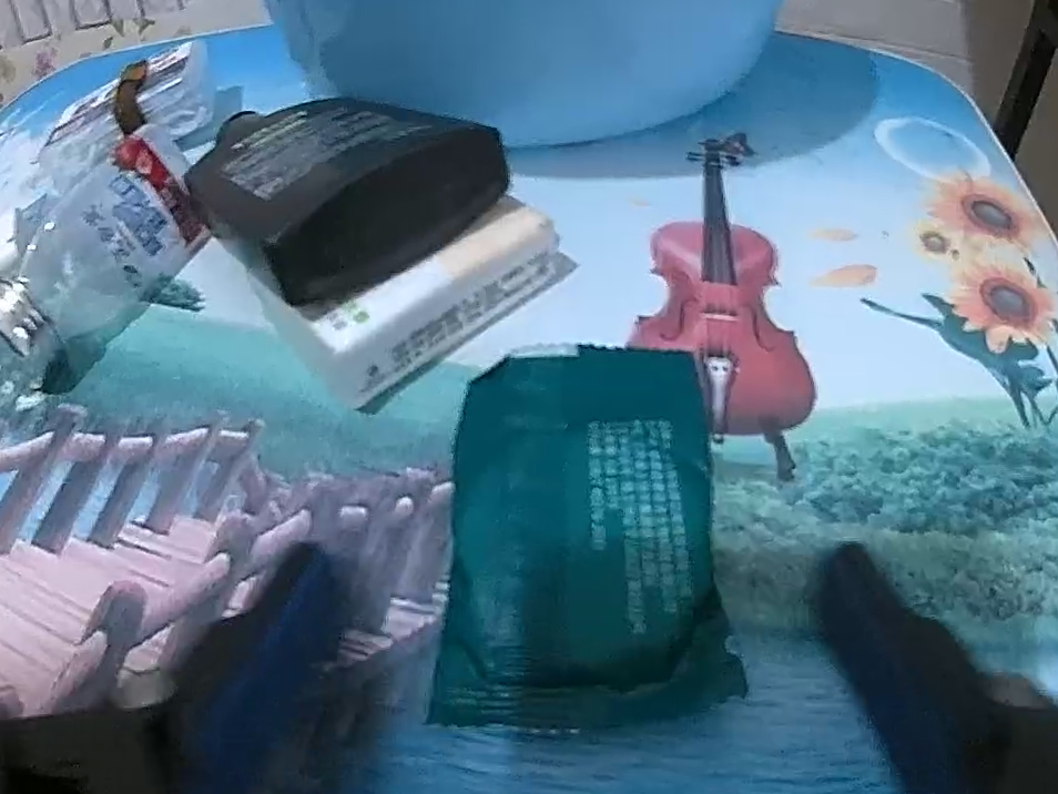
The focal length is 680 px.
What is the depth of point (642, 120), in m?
0.209
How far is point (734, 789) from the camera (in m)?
0.095
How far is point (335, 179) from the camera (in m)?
0.130
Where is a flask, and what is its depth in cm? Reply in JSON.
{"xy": [365, 192], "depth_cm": 13.0}
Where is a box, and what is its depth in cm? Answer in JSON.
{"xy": [437, 308], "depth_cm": 14.7}
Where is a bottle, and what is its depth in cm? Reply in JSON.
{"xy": [88, 258], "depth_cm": 15.2}
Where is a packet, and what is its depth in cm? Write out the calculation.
Location: (587, 558)
Endpoints: (453, 538), (712, 538)
Span in the image = 712 - 453 = 259 px
Actual span ≈ 4.7 cm
Distance from the camera = focal length · actual span / span in the image = 680 · 4.7 / 259 = 12.3 cm
